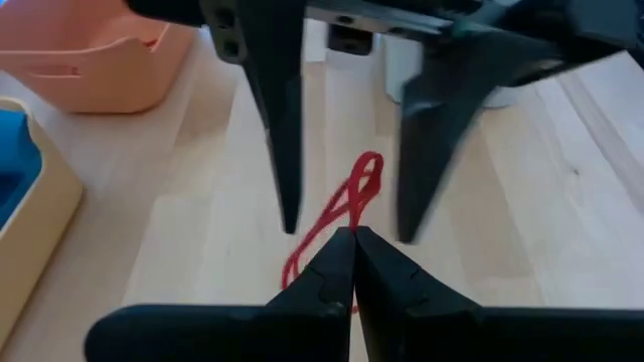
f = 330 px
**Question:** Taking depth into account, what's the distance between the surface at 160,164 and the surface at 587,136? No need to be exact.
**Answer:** ~38 centimeters

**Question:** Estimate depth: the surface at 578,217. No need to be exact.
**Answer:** 24 centimeters or so.

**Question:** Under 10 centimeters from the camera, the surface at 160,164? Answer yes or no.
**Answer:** no

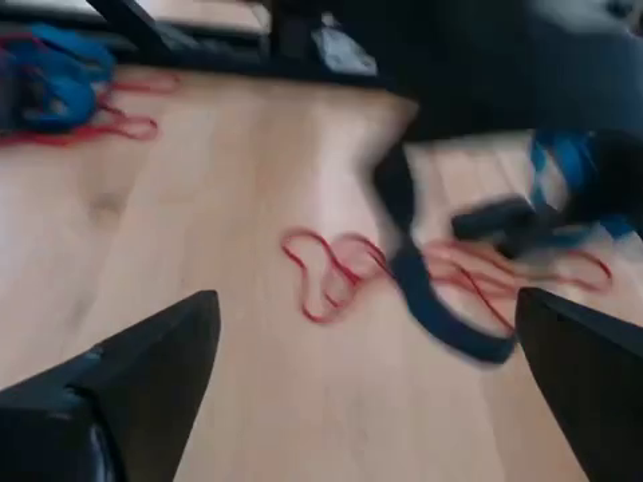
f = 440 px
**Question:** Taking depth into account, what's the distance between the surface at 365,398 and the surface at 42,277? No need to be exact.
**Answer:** ~21 centimeters

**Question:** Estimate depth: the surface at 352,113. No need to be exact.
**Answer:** 43 centimeters or so.

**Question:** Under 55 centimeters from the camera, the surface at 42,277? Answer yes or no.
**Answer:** yes

